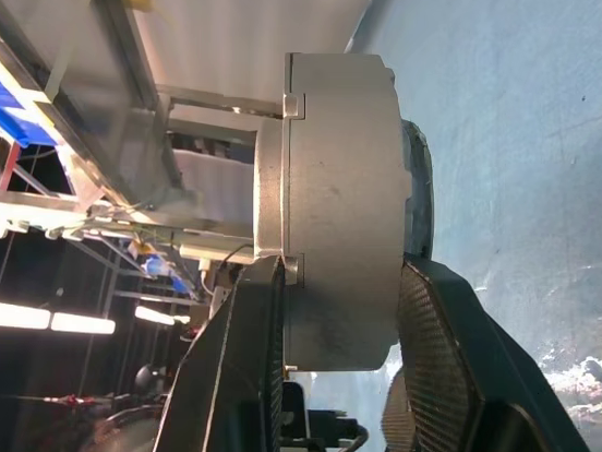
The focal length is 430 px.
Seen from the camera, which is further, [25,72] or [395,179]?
[25,72]

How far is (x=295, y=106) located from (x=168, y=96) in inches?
38.22

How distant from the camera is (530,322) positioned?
0.209m

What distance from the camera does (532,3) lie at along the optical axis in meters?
0.251

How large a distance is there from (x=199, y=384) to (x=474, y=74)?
0.308 meters

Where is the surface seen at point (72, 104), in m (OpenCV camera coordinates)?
(-0.323, -0.172, 0.591)

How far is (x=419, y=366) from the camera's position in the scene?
80mm

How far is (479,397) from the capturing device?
60mm

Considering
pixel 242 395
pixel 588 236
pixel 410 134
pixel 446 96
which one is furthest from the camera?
pixel 446 96

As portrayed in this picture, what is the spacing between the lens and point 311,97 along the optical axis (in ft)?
0.333

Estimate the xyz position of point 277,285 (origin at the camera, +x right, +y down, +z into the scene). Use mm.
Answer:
(-4, 11, 82)

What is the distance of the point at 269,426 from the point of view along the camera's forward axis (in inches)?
2.44

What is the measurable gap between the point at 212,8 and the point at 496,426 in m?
0.929

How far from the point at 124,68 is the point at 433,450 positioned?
2.853 ft

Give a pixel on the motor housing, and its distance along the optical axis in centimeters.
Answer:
(337, 209), 9.2 centimeters

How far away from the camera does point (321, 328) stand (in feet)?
0.320

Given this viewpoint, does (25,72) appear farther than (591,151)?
Yes

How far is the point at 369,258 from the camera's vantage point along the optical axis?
0.092 meters
